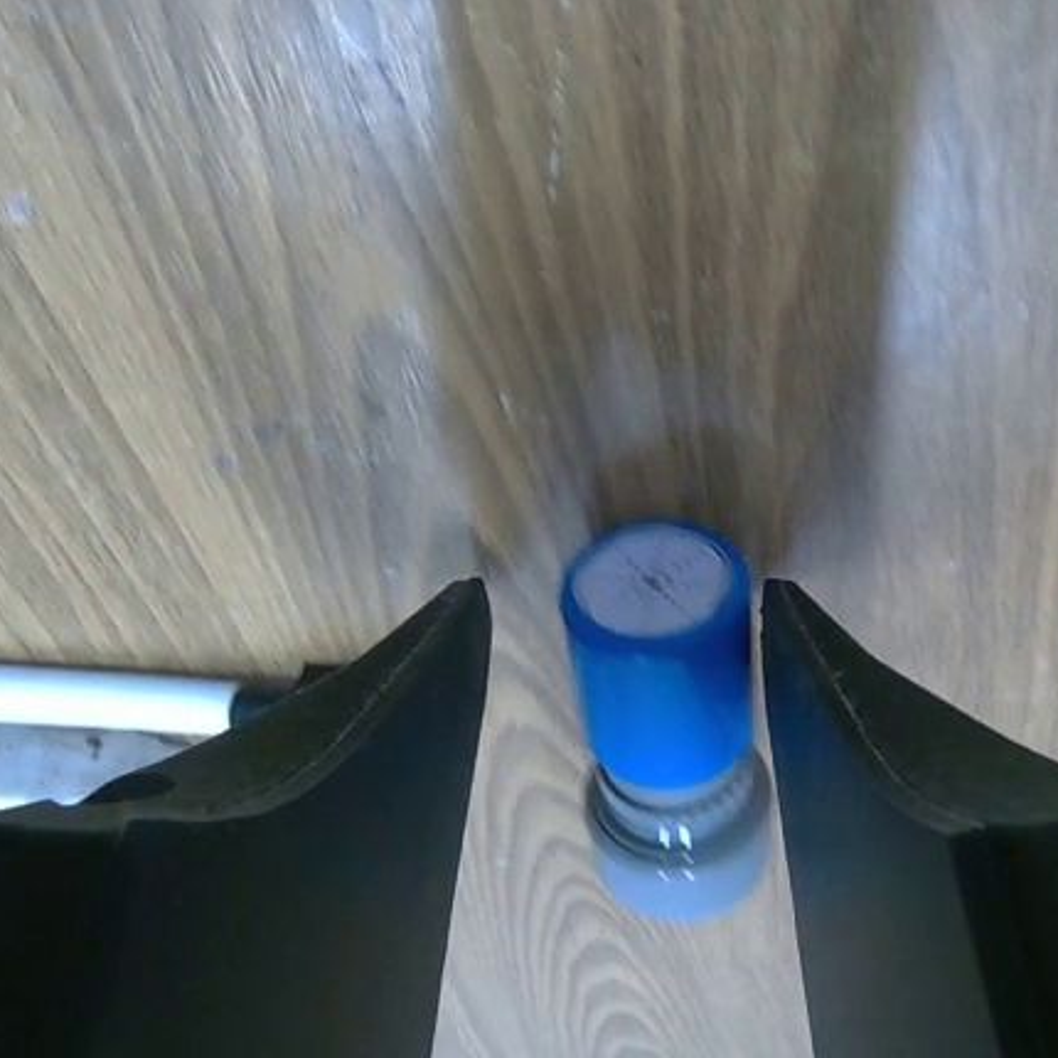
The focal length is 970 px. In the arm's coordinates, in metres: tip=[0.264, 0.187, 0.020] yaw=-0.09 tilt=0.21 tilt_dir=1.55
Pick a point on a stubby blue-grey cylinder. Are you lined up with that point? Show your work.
Stubby blue-grey cylinder: at (655, 692)
Where the gripper would land: (621, 600)
Gap right in the image ~ 0.006 m
Gap up in the image ~ 0.004 m
Image right, in the arm's axes = (cos(yaw), sin(yaw)) = (cos(-0.09), sin(-0.09)) = (0.996, -0.090)
Image up, in the arm's axes = (-sin(yaw), cos(yaw)) = (0.090, 0.996)
Move = gap right * image right + gap up * image up = 0.006 * (0.996, -0.090) + 0.004 * (0.090, 0.996) = (0.006, 0.003) m
Target = tip + move = (0.264, 0.187) + (0.006, 0.003) = (0.270, 0.190) m
Length of the move = sqrt(0.006**2 + 0.003**2) = 0.007 m
Lined up (within 0.02 m)? 0.007 < 0.02, so yes
